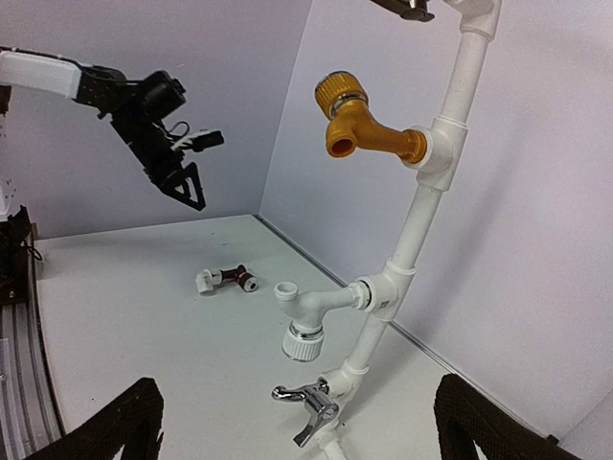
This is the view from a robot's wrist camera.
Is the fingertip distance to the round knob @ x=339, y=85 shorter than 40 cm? yes
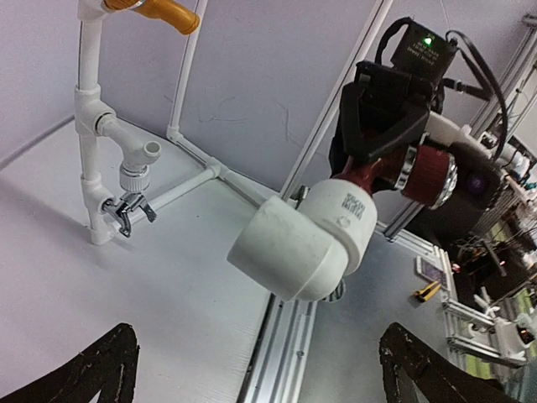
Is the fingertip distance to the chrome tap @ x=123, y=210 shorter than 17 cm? no
